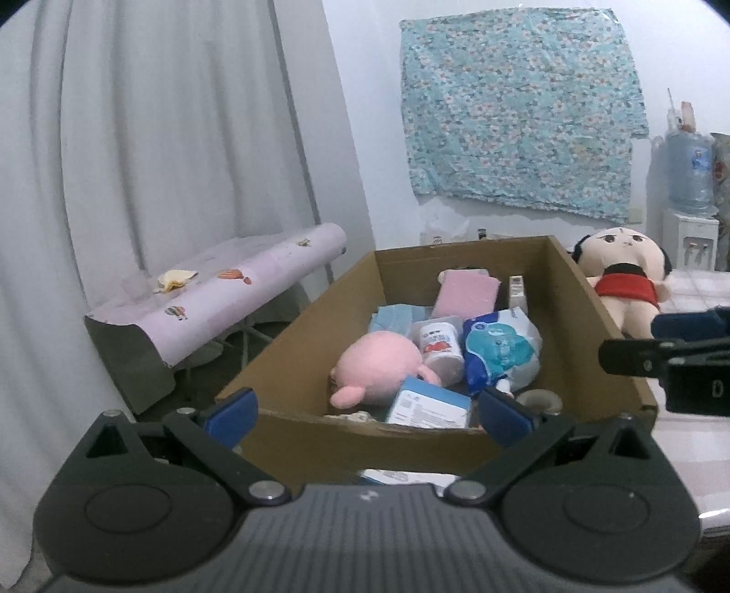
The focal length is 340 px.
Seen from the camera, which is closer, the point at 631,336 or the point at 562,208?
the point at 631,336

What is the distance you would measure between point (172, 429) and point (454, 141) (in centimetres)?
185.9

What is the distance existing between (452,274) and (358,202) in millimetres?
1065

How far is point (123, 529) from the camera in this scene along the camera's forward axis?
0.139ft

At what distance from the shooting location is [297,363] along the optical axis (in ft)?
1.034

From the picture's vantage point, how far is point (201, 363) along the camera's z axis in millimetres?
1326

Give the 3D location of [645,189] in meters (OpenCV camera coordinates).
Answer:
(1.452, -0.646, 1.276)

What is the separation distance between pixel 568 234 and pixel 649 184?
0.572 m

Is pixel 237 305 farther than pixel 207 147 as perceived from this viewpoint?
No

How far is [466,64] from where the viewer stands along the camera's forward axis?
56.05 inches

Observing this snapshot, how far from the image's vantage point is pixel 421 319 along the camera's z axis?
1.618ft

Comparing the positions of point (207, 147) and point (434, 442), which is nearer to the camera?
point (434, 442)

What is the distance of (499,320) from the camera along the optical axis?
1.236 feet

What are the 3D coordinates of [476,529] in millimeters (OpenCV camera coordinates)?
(19, 37, 50)

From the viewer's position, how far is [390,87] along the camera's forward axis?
1547 mm

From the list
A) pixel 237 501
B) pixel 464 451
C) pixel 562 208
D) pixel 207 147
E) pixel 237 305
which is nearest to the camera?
pixel 237 501

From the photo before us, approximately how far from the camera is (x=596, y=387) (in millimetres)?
212

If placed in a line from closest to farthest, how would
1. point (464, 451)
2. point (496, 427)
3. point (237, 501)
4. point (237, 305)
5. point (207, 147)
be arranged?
point (237, 501), point (496, 427), point (464, 451), point (237, 305), point (207, 147)

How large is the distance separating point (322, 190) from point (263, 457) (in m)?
1.434

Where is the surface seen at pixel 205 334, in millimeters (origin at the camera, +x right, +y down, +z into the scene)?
(-358, 46, 722)

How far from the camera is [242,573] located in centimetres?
3.9

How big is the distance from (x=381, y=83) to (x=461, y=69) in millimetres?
447

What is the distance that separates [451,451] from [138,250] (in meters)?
1.256
